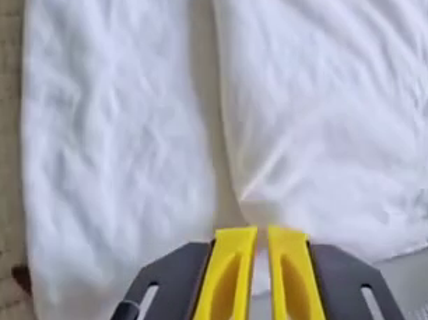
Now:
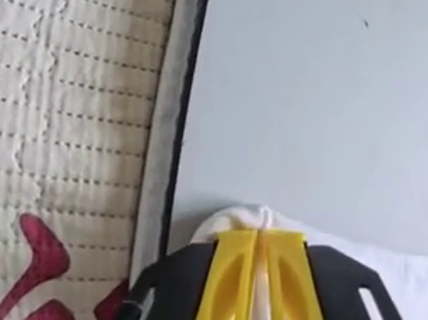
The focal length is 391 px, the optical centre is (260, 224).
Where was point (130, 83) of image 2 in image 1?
out of view
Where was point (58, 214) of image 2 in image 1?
out of view
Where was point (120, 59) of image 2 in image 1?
out of view
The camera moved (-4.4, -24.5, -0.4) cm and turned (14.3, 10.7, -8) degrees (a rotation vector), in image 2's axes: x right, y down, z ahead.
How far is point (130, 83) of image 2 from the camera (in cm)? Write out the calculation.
Match in image 1: out of view, so can't triangulate
Depth: about 15.1 cm
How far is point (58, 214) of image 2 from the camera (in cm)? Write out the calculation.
Match in image 1: out of view, so can't triangulate
Depth: about 13.4 cm
